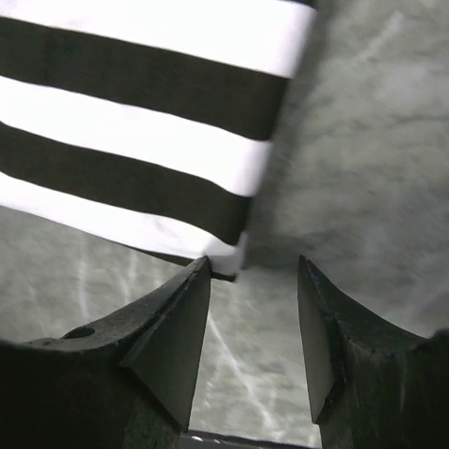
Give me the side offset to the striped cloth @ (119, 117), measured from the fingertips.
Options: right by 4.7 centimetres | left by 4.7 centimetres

left by 4.7 centimetres

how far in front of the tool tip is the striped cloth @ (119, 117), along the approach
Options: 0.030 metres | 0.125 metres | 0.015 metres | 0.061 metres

0.030 metres

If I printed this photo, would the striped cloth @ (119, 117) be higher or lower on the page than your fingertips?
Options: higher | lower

higher

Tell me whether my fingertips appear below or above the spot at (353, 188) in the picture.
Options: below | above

below

